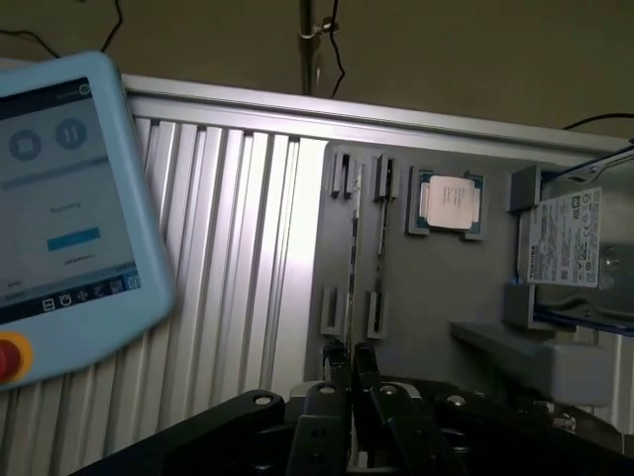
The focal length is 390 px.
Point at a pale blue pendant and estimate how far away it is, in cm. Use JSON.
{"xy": [59, 198], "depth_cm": 28.8}
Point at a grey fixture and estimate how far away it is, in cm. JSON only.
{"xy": [426, 298], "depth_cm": 32.2}
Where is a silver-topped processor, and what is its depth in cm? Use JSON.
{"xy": [451, 203], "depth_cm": 31.5}
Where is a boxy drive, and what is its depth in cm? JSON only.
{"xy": [575, 239], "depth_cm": 25.3}
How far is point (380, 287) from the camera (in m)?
0.32
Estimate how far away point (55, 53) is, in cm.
115.3
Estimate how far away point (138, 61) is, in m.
1.16
